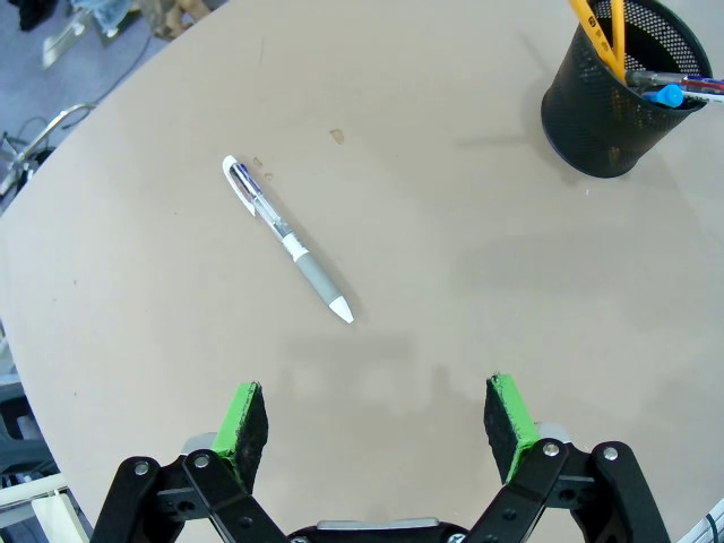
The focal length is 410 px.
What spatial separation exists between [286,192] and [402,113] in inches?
3.70

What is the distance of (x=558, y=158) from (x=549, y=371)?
13.7 centimetres

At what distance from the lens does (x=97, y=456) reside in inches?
10.41

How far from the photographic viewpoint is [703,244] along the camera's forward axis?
8.61 inches

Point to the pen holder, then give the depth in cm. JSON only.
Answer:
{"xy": [600, 113], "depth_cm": 17.7}

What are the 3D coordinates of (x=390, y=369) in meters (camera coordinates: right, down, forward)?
(0.018, 0.055, 0.242)

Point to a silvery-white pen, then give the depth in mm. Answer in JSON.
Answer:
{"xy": [289, 240], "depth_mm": 251}

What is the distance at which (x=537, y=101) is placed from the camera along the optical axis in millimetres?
248

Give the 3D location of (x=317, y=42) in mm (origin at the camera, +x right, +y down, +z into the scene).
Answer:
(-34, -180, 277)

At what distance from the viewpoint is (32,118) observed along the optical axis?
146.7 cm

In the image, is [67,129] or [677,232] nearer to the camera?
[677,232]

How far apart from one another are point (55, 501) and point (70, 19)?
231.6cm

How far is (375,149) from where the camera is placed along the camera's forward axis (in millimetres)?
260

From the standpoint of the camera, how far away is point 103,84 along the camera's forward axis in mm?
1408

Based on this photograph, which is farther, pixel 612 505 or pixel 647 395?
pixel 647 395

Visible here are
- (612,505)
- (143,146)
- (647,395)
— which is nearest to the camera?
(612,505)

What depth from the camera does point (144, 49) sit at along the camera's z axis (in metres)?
1.394

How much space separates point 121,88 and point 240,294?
23.4 centimetres

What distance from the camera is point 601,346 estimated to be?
0.736ft
